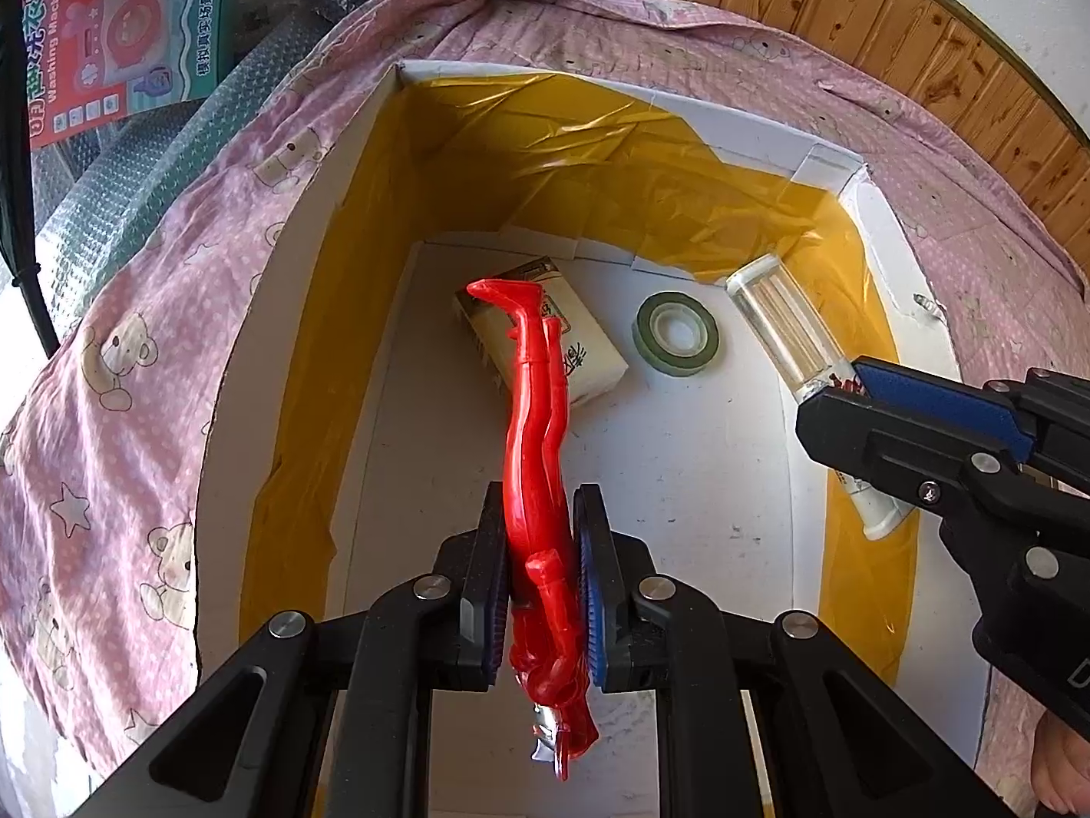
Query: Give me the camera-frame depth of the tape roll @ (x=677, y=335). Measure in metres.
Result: 0.250
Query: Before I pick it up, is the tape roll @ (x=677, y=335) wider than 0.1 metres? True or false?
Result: false
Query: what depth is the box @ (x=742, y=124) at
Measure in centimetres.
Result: 17.4
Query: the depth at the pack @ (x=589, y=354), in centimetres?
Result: 21.8
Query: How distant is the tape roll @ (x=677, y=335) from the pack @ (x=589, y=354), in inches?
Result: 2.5
